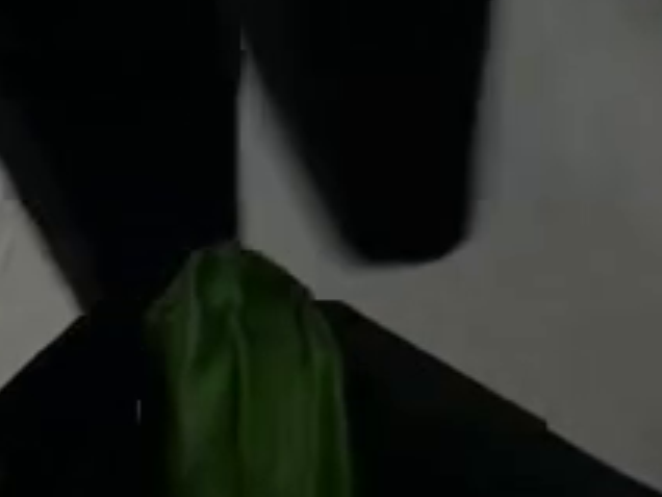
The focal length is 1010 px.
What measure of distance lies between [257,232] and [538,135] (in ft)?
0.270

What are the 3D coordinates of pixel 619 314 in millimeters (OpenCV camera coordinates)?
(58, 13, 223)

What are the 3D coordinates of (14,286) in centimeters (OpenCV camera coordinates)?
(-11.1, 1.4, 34.4)

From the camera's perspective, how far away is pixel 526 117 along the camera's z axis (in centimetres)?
26.6

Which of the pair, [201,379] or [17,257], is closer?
[201,379]

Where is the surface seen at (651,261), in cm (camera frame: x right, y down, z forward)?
(6.5, 0.2, 22.6)

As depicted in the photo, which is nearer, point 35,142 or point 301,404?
point 301,404

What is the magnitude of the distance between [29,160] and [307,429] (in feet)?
0.214

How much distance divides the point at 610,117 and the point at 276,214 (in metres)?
0.094

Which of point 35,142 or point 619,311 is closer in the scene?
point 35,142

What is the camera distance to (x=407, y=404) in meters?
0.083

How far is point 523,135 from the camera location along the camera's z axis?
26.2cm

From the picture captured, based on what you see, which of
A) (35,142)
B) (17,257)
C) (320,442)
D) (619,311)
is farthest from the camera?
(17,257)

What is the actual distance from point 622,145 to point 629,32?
0.035 metres

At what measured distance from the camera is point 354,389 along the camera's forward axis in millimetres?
90

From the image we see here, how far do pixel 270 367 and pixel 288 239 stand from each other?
0.652 ft

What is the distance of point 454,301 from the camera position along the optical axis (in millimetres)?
246

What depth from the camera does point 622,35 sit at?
263 millimetres

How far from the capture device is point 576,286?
0.760ft

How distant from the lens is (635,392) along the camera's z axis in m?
0.212

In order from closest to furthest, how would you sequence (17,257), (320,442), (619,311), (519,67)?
1. (320,442)
2. (619,311)
3. (519,67)
4. (17,257)

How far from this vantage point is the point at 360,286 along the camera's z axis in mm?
264

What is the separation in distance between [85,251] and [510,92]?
0.171 metres
